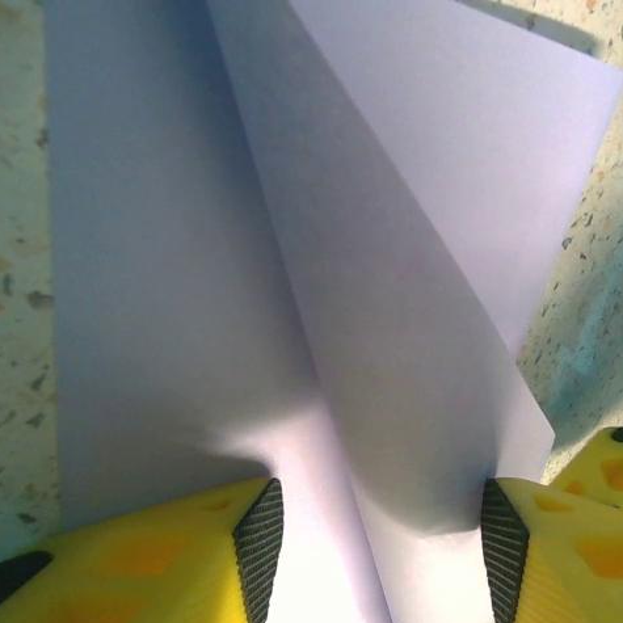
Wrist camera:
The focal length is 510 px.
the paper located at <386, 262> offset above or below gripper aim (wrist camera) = 4.6 cm up
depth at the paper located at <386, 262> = 7.4 cm
